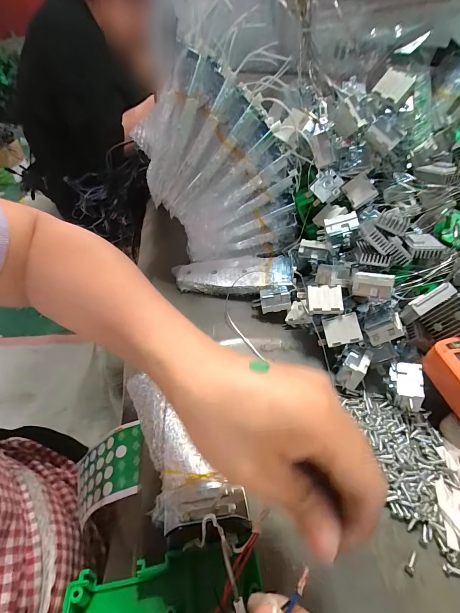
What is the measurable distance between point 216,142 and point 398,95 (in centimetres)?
21.4

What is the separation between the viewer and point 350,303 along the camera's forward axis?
360 mm

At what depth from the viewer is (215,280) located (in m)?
0.408

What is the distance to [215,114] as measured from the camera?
33.6cm

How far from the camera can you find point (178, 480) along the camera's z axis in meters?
0.227

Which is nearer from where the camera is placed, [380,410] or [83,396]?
[380,410]

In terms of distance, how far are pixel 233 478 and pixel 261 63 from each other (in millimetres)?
507

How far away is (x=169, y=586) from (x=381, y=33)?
2.166 ft

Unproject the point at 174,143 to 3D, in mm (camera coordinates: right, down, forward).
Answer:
(-62, -183, 348)

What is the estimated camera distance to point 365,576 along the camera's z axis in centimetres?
21.2

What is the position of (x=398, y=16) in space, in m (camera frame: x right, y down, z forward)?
(0.227, -0.392, 0.419)

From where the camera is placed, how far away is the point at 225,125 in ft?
1.146

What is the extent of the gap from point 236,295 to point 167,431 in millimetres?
199

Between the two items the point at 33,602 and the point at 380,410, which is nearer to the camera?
the point at 33,602

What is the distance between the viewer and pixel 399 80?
1.160 ft

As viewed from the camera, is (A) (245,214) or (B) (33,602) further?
(A) (245,214)

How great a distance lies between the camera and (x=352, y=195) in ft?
1.261

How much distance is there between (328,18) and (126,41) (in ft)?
2.460

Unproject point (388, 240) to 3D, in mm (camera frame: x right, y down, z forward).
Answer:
(165, -69, 322)

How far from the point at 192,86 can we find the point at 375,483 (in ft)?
1.217

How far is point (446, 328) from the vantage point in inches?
11.64

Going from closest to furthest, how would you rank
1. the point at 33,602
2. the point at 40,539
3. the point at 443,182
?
the point at 33,602 → the point at 40,539 → the point at 443,182

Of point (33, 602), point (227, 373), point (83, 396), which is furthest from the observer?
point (83, 396)
